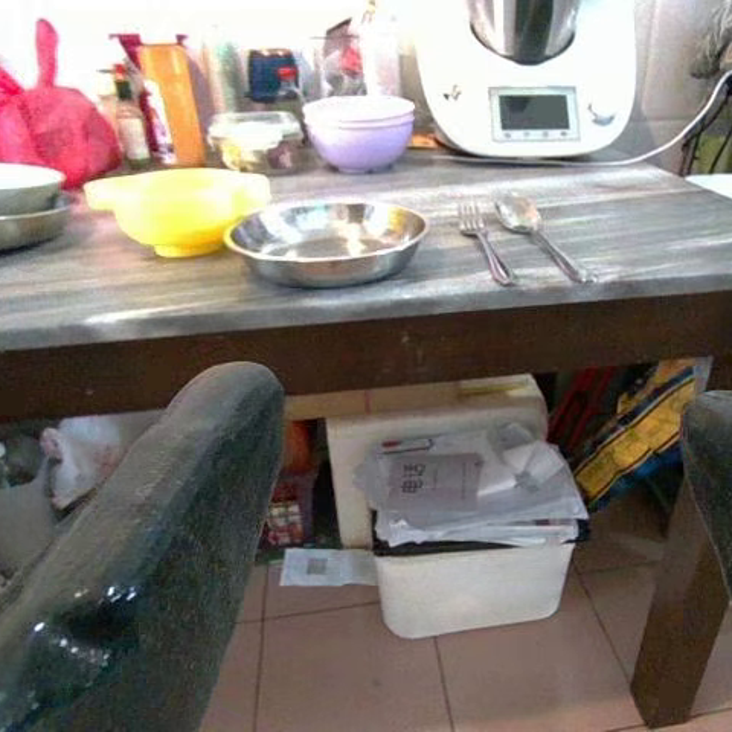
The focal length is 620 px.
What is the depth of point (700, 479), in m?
0.097
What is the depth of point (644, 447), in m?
1.014
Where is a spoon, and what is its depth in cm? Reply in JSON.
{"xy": [519, 214], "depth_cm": 57.9}
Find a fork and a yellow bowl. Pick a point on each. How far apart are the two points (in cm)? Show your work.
Fork: at (471, 217), depth ≈ 61.7 cm
Yellow bowl: at (180, 212), depth ≈ 49.4 cm
Difference across the image ≈ 24.0 cm
Depth difference = 61.7 − 49.4 = 12.3 cm
Total distance = √(difference across the image² + depth difference²) = √(24.0² + 12.3²) = 27.0 cm
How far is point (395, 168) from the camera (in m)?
0.835
